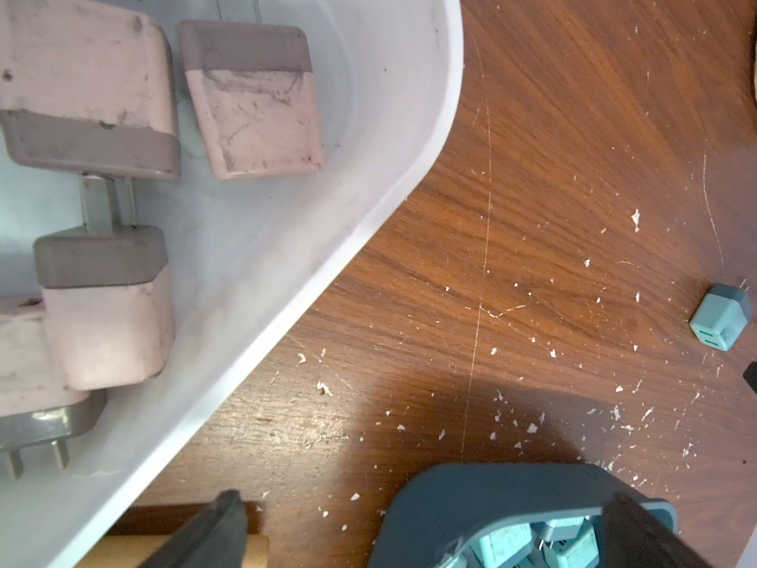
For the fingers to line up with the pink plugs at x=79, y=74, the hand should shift 9.8 cm left.
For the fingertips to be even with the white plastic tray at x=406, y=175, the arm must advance 6.0 cm.
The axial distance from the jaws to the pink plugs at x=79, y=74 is 5.7 cm.
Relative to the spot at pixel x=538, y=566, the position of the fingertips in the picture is higher.
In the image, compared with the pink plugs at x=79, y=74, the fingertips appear lower.
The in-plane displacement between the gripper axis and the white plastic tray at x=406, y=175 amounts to 0.4 cm left and 6.3 cm up.
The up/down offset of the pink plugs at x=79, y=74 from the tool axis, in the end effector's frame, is 9.0 cm up.
